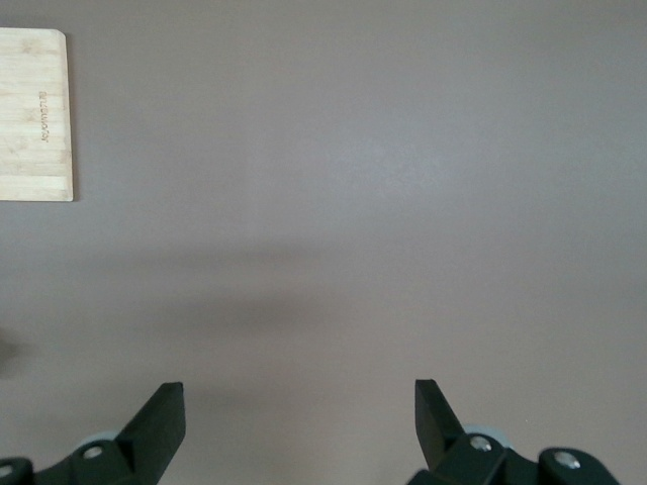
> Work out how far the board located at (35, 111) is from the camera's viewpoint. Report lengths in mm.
approximately 554 millimeters
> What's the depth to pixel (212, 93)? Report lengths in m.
approximately 0.563 meters
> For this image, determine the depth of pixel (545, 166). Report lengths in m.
approximately 0.573 meters
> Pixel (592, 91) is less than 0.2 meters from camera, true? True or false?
false
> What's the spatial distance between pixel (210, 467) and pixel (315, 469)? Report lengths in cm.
approximately 17.0 centimeters
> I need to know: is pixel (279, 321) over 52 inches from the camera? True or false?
false
